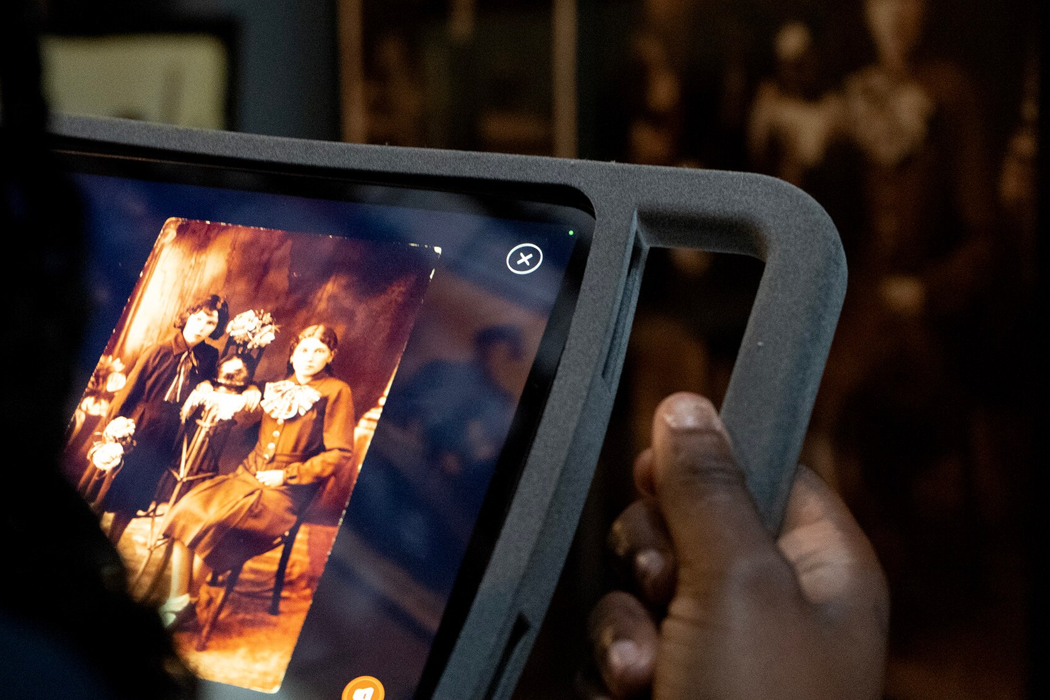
[INFO] the rubber case handle at (773, 314) depth (inches): 13.5
[INFO] the rubber case handle at (773, 314) aperture needed (inches): 2.3
